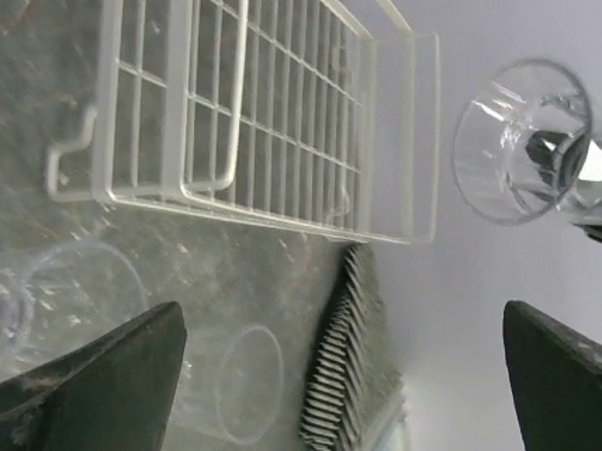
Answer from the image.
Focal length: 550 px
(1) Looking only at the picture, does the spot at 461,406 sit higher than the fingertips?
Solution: No.
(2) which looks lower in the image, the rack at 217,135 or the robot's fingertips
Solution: The robot's fingertips.
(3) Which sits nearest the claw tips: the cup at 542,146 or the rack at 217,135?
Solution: The cup.
